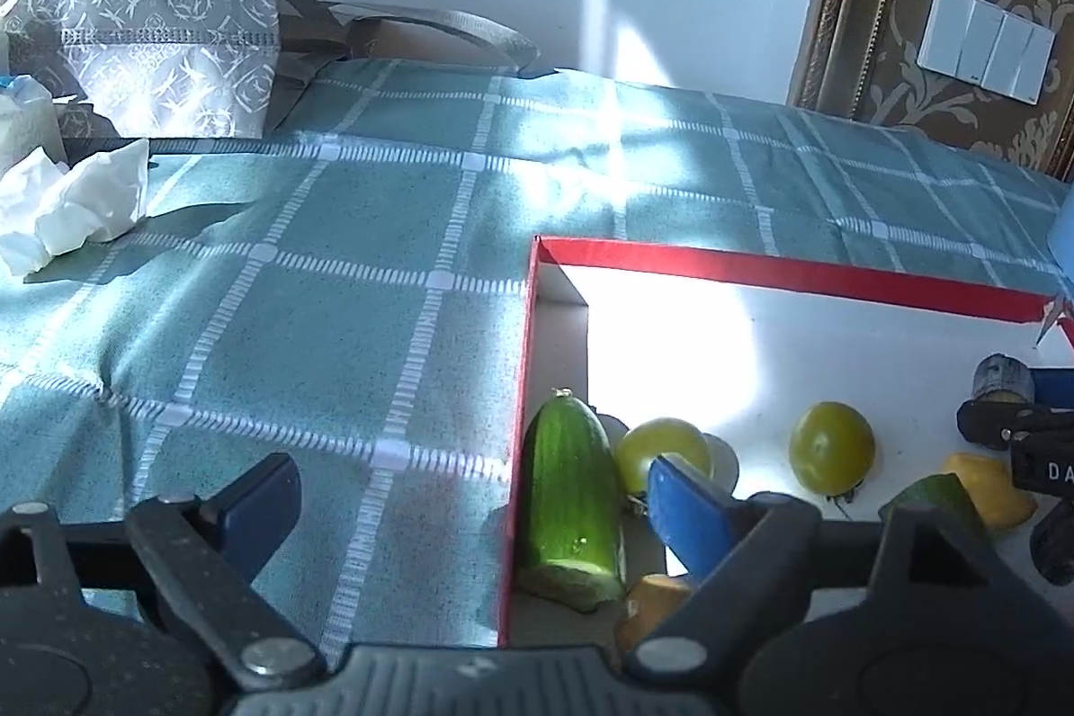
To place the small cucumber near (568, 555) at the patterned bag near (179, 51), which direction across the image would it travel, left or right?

left

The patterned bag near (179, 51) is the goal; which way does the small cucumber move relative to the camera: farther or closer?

farther

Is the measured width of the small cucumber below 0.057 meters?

yes

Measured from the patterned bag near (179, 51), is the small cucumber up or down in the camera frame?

down

